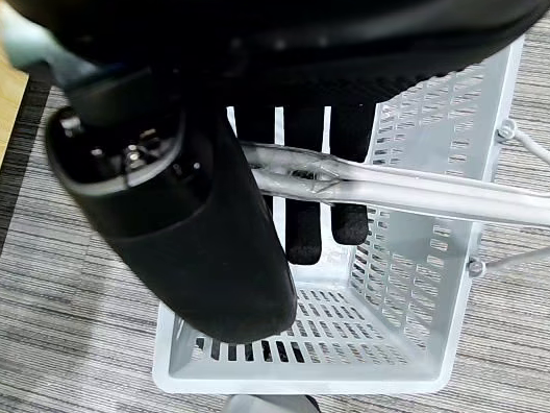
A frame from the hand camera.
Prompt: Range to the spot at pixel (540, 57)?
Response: around 53.9 cm

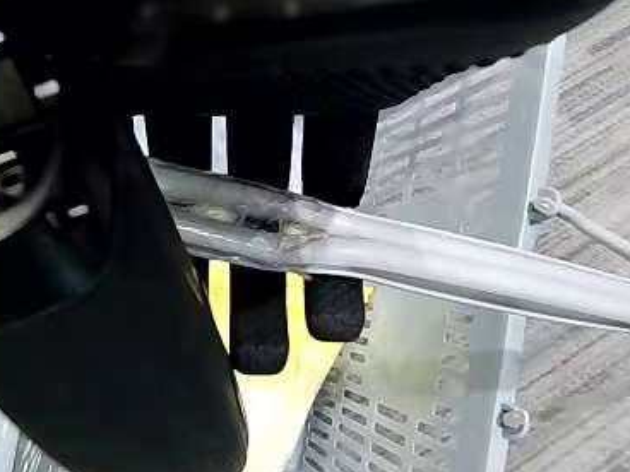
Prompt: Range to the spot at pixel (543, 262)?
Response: around 12.7 cm

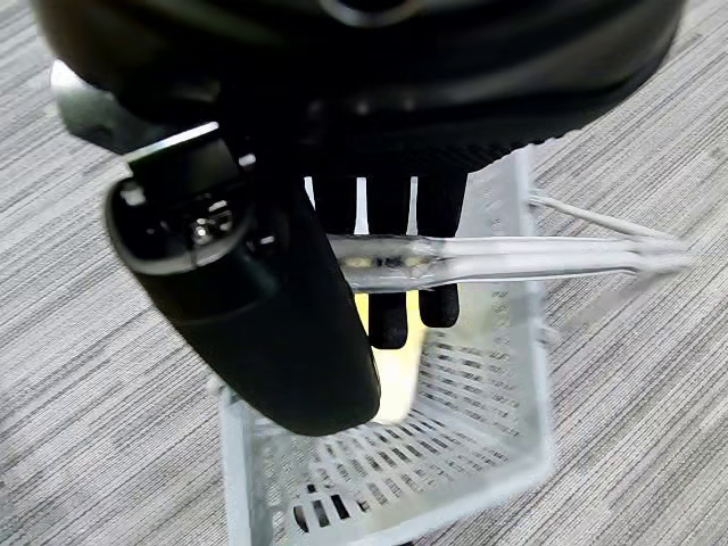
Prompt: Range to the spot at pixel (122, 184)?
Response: around 5.5 cm

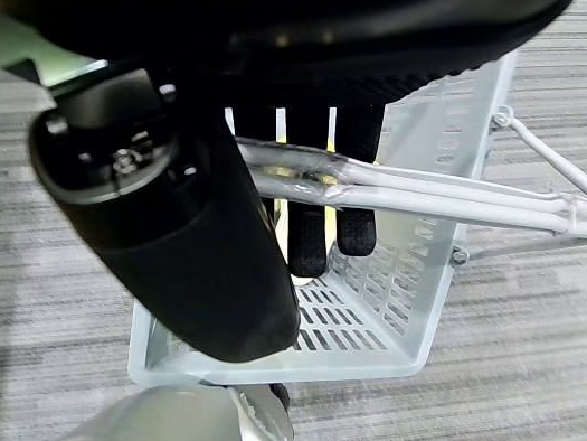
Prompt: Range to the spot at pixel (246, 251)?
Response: around 6.7 cm

